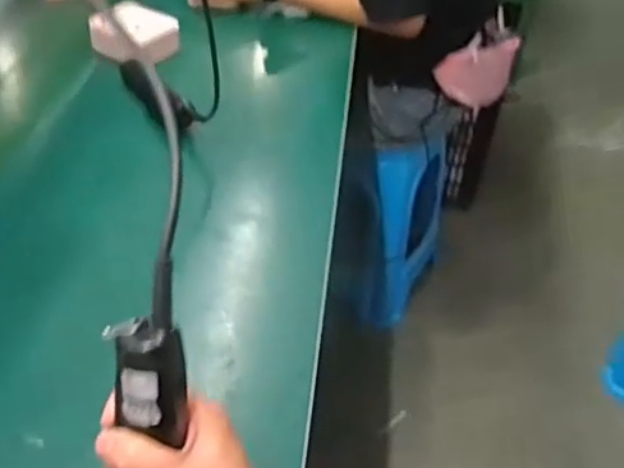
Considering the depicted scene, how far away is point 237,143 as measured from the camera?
4.461 ft

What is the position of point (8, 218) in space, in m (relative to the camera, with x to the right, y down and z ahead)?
(-0.372, -0.022, 0.854)

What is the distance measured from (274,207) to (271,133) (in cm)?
13.2

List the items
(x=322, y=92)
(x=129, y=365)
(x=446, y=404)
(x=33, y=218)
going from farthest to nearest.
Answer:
(x=446, y=404) > (x=322, y=92) > (x=33, y=218) > (x=129, y=365)

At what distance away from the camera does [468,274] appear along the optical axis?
2.12m

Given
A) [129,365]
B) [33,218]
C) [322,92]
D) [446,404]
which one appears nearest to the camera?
[129,365]

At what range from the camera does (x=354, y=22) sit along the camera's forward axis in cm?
128.2

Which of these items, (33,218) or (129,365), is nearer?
(129,365)

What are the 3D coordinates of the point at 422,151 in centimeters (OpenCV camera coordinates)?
(21.5, -15.9, 159.0)

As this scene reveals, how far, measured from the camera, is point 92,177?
94.4 centimetres

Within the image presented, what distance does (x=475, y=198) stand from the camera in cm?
208.8

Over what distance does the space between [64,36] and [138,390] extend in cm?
149.9

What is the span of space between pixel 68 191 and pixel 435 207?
1.08m

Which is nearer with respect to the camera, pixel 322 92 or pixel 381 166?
pixel 322 92

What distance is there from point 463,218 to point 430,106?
672 mm

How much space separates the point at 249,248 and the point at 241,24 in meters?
0.40

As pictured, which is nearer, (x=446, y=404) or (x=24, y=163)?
(x=24, y=163)

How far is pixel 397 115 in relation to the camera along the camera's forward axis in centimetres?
149.3

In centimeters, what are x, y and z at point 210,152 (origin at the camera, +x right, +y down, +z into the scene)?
(-19.0, -14.5, 135.0)

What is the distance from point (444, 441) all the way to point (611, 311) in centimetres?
116.5

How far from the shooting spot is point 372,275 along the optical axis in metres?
1.62

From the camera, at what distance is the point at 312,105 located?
52.59 inches

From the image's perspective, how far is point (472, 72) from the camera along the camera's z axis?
1477mm
